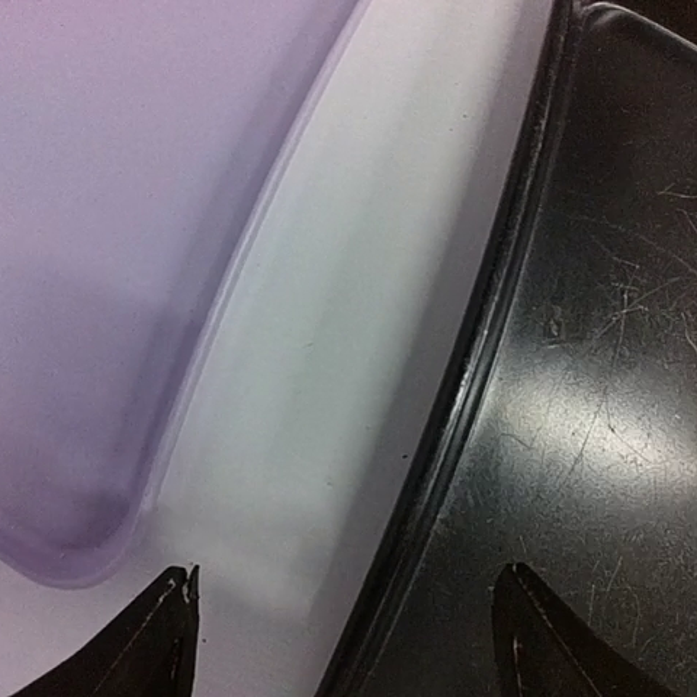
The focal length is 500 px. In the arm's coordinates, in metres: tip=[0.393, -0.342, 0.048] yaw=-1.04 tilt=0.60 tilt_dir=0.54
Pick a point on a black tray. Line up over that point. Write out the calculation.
Black tray: at (580, 456)
Where the gripper would land: (348, 548)
Error right in the image: about 0.069 m
Error up in the image: about 0.025 m
Image right, in the arm's axes = (cos(yaw), sin(yaw)) = (cos(-1.04), sin(-1.04)) = (0.506, -0.862)
Image up, in the arm's axes = (-sin(yaw), cos(yaw)) = (0.862, 0.506)
Move = error right * image right + error up * image up = 0.069 * (0.506, -0.862) + 0.025 * (0.862, 0.506) = (0.056, -0.047) m
Goal = tip + move = (0.393, -0.342) + (0.056, -0.047) = (0.449, -0.389) m
Length of the move = sqrt(0.056^2 + (-0.047)^2) = 0.073 m
Already lined up (within 0.02 m)? 0.073 >= 0.02, so no
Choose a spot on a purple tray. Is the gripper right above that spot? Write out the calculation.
Purple tray: at (115, 129)
Where the gripper would land: (348, 548)
Error right in the image: about -0.079 m
Error up in the image: about 0.131 m
Image right, in the arm's axes = (cos(yaw), sin(yaw)) = (cos(-1.04), sin(-1.04)) = (0.506, -0.862)
Image up, in the arm's axes = (-sin(yaw), cos(yaw)) = (0.862, 0.506)
Move = error right * image right + error up * image up = -0.079 * (0.506, -0.862) + 0.131 * (0.862, 0.506) = (0.073, 0.134) m
Goal = tip + move = (0.393, -0.342) + (0.073, 0.134) = (0.466, -0.208) m
Length of the move = sqrt(0.073^2 + 0.134^2) = 0.153 m
Lined up (within 0.02 m)? 0.153 >= 0.02, so no
